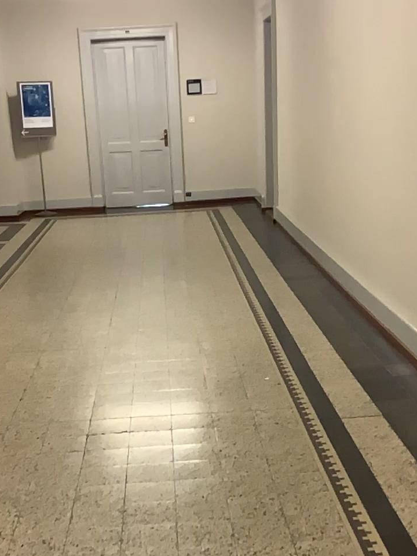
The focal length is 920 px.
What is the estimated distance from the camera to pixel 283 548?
312 centimetres

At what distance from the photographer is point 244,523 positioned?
3.33 meters

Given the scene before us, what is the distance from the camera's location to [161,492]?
362cm

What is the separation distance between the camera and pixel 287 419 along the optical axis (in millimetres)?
4372
